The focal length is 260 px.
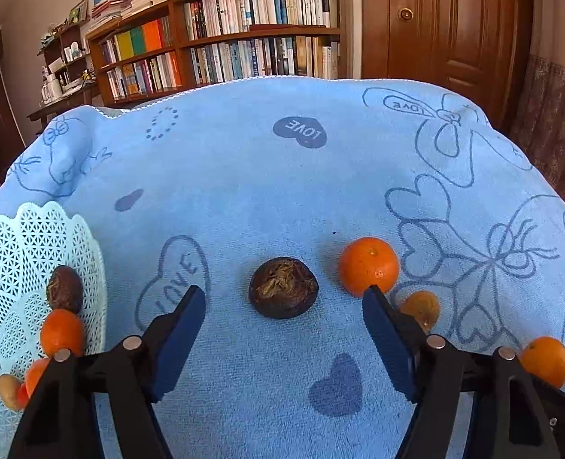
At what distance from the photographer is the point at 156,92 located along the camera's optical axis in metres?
1.307

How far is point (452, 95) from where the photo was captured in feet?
1.238

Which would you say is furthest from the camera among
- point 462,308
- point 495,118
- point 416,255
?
point 495,118

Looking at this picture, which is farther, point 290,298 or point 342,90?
point 342,90

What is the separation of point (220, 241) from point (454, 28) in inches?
52.49

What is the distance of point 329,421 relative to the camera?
113 millimetres

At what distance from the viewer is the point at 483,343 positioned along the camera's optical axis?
0.127m

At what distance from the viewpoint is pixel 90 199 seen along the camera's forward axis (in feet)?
0.781

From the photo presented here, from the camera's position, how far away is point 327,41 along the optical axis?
870 millimetres

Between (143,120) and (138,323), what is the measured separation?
33.4cm

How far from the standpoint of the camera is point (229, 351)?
0.144 metres

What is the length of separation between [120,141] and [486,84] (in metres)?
1.432

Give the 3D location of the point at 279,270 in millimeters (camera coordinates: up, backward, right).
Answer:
(-25, -156, -2)

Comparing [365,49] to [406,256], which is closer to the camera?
[406,256]

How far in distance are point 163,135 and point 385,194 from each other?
0.296 m

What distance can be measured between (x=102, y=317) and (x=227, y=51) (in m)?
1.304

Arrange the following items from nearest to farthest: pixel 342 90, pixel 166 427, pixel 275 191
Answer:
1. pixel 166 427
2. pixel 275 191
3. pixel 342 90

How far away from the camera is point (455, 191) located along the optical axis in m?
0.224

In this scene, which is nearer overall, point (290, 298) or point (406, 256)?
point (290, 298)

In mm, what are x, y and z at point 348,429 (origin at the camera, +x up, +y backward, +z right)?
(-108, -109, 35)

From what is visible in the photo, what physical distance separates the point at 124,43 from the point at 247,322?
184.6 cm

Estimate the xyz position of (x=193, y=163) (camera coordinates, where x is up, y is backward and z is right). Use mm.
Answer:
(72, -272, -98)

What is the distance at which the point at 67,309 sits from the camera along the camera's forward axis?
0.451 feet
